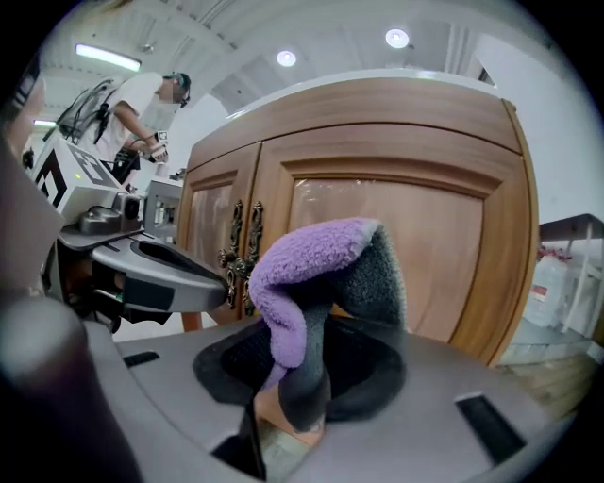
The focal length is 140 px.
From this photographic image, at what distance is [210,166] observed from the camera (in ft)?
0.700

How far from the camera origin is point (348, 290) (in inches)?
3.57

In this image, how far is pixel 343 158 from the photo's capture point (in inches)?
4.23

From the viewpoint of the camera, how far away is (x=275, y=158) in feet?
0.458

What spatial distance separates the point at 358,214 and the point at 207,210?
0.248 meters

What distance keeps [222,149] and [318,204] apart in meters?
0.207

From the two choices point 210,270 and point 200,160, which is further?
point 200,160

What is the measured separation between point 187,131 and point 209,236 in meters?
3.823

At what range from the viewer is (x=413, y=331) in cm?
8.5

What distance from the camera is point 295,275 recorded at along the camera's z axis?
0.226 feet

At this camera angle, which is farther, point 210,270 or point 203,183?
point 203,183

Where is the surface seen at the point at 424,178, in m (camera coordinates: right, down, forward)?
(0.092, -0.049, 0.081)

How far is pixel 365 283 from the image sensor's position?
8.4cm

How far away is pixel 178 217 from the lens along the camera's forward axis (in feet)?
0.957

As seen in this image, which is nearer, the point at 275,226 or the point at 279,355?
the point at 279,355

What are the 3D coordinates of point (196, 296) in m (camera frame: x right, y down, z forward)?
(-0.075, 0.038, 0.086)

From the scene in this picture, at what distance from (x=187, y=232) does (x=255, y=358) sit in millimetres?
323
